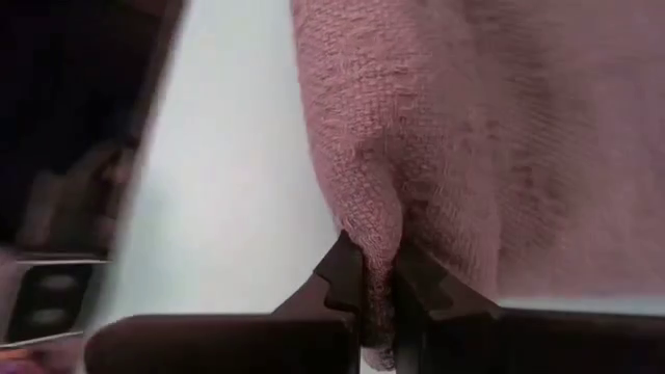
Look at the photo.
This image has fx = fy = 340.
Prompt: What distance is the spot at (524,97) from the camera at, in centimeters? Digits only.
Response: 14.1

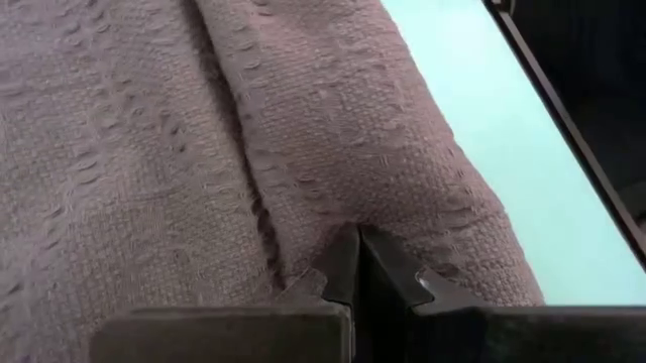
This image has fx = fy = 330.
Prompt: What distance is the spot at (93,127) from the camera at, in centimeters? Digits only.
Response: 11.6

